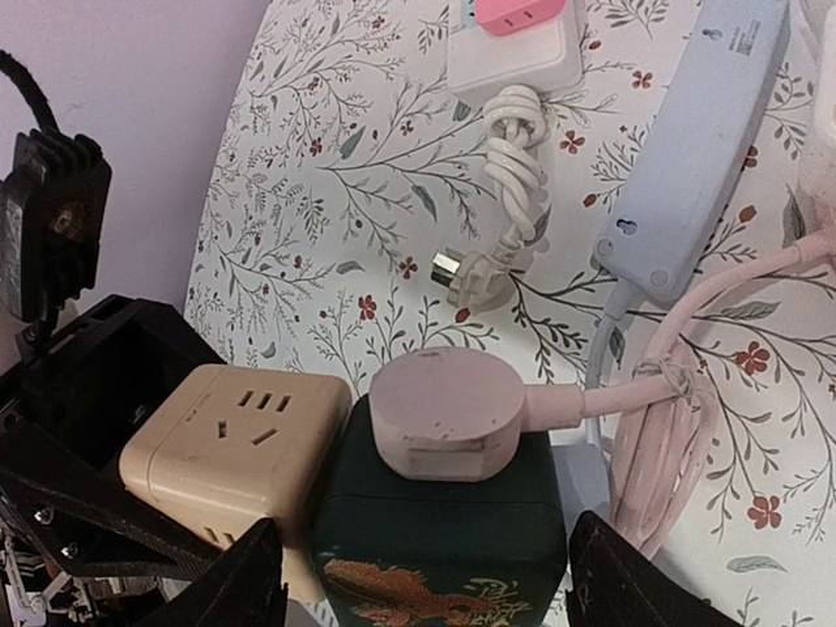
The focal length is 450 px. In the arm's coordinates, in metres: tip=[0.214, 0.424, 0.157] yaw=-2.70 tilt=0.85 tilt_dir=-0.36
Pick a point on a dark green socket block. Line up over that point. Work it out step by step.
Dark green socket block: at (410, 554)
Going straight down, the gripper lands at: (425, 541)
Gap right in the picture: about 0.007 m, after correcting for the viewing angle (in raw pixels, the point is left of the landing spot)
Gap up in the picture: about 0.002 m
Picture right, in the arm's axes = (cos(yaw), sin(yaw)) = (cos(-2.70), sin(-2.70)) = (-0.904, -0.427)
Picture up, in the arm's axes = (-sin(yaw), cos(yaw)) = (0.427, -0.904)
Move = gap right * picture right + gap up * picture up = 0.007 * (-0.904, -0.427) + 0.002 * (0.427, -0.904) = (-0.005, -0.005) m
New position = tip + move = (0.214, 0.424) + (-0.005, -0.005) = (0.209, 0.419) m
Length of the move = sqrt((-0.005)^2 + (-0.005)^2) = 0.007 m
Lined up before the move (within 0.02 m)? 0.007 < 0.02, so yes
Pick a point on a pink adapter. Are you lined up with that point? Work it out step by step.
Pink adapter: at (500, 18)
Going straight down, the gripper lands at: (425, 541)
Gap right in the picture: about -0.013 m, after correcting for the viewing angle (in raw pixels, the point is right of the landing spot)
Gap up in the picture: about 0.224 m
Picture right, in the arm's axes = (cos(yaw), sin(yaw)) = (cos(-2.70), sin(-2.70)) = (-0.904, -0.427)
Picture up, in the arm's axes = (-sin(yaw), cos(yaw)) = (0.427, -0.904)
Move = gap right * picture right + gap up * picture up = -0.013 * (-0.904, -0.427) + 0.224 * (0.427, -0.904) = (0.107, -0.197) m
New position = tip + move = (0.214, 0.424) + (0.107, -0.197) = (0.321, 0.227) m
Length of the move = sqrt(0.107^2 + (-0.197)^2) = 0.224 m
Lined up (within 0.02 m)? 0.224 >= 0.02, so no
